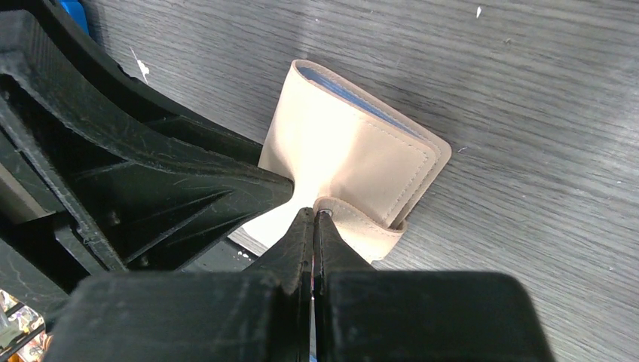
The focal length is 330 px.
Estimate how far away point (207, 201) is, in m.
0.135
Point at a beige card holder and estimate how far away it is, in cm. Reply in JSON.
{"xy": [362, 160], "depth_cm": 13.5}
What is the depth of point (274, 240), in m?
0.192
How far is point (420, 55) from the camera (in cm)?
12.6
